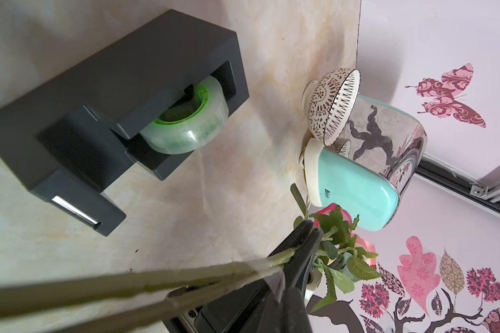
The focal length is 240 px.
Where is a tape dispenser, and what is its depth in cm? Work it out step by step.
Position in the image: (110, 101)
Opposite edges: (28, 190), (222, 27)
Size in pixels = sqrt((222 - 28)^2 + (190 - 27)^2) = 253 px
Actual size: about 11.2 cm
Depth = focal length * actual size / size in pixels = 240 * 11.2 / 253 = 10.6 cm
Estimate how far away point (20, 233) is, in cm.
13.8
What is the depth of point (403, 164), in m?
0.438
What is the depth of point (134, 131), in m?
0.109
